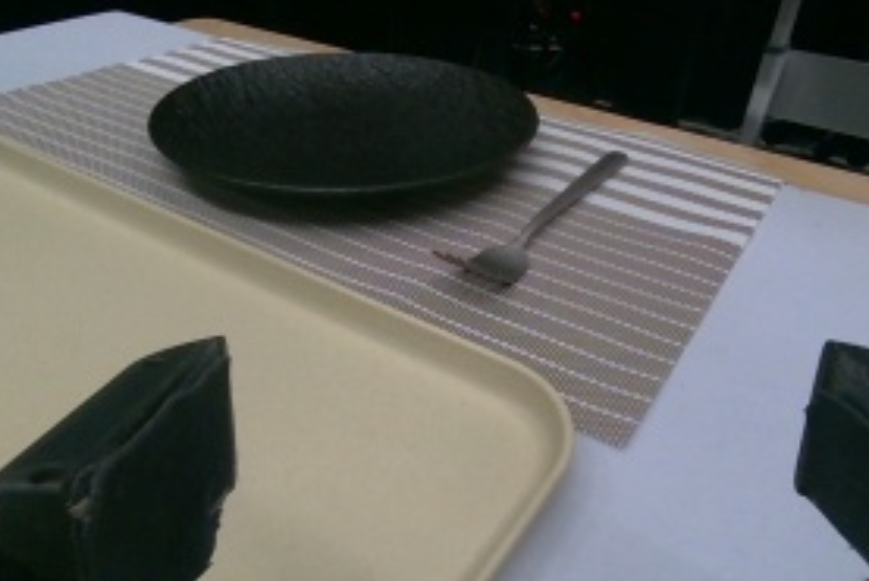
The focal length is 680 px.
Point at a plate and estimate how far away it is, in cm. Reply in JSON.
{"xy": [318, 124], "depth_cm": 39.4}
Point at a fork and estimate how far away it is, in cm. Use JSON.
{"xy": [497, 265], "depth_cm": 29.1}
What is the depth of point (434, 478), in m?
0.198
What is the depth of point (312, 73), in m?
0.437
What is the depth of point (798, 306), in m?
0.279
